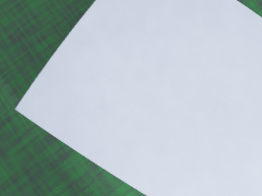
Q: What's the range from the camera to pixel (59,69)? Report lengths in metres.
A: approximately 0.21m
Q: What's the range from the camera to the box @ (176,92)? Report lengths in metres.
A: approximately 0.21m
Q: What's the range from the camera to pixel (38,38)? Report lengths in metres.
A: approximately 0.28m
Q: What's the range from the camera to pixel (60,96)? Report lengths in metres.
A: approximately 0.20m
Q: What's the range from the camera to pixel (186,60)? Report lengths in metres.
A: approximately 0.21m
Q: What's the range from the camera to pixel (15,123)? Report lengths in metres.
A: approximately 0.27m
